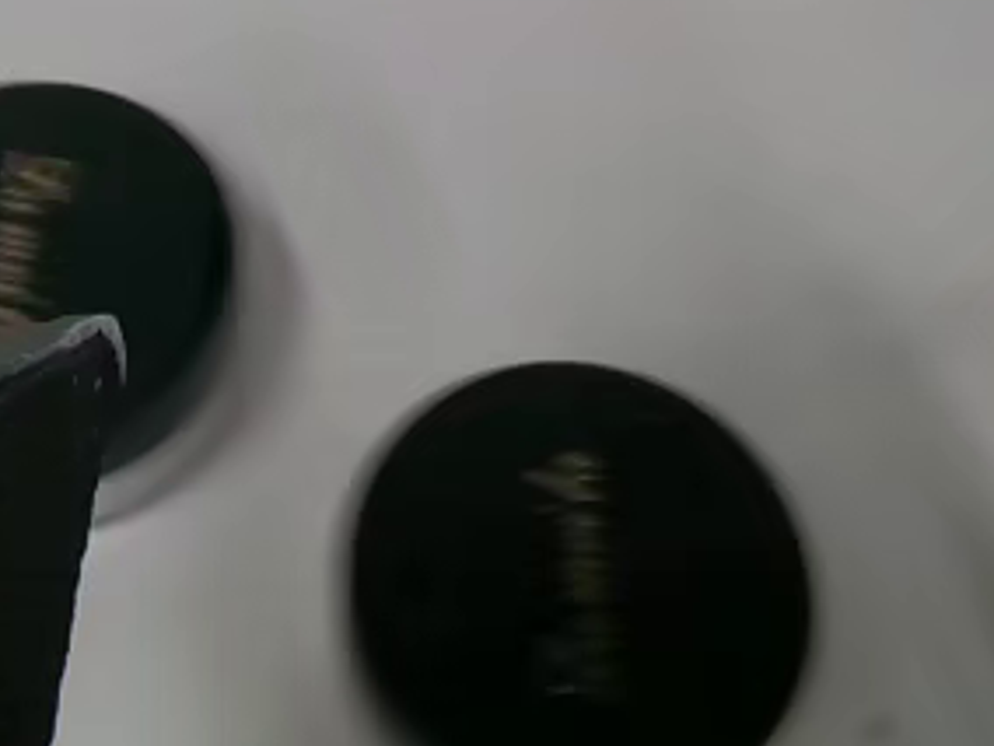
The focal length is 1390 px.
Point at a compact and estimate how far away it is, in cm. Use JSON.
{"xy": [582, 590], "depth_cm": 14.4}
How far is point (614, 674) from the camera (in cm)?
13.9
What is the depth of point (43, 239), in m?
0.16
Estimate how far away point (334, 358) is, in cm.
18.6
